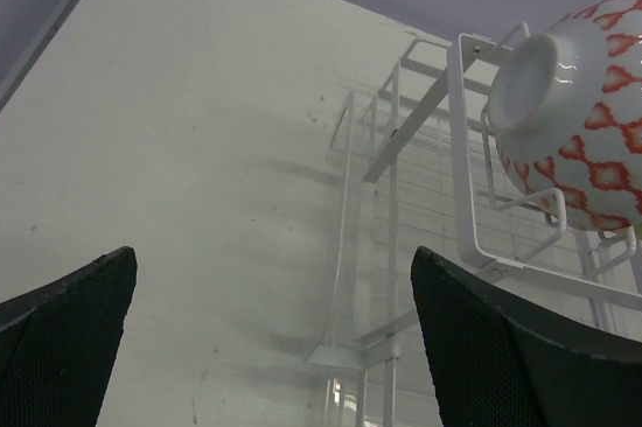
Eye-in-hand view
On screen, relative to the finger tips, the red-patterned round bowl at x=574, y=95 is higher.
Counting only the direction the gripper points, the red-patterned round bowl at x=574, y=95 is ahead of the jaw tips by 8.6 centimetres.
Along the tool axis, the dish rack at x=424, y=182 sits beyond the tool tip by 30.0 centimetres.
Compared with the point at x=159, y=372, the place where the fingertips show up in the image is higher.
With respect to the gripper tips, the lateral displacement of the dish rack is 16.7 centimetres right.
